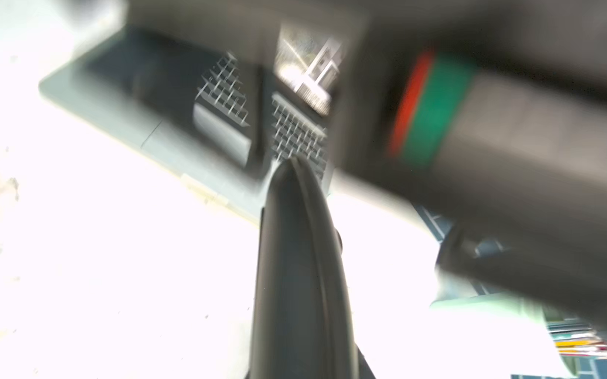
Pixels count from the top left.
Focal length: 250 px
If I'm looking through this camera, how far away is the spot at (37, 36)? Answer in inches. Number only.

9.4

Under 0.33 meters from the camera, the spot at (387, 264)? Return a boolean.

False

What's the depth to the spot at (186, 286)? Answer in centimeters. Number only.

22.2

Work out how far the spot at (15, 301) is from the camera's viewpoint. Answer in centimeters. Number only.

16.0

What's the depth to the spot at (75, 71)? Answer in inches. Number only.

9.7

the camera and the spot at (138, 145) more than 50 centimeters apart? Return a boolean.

False

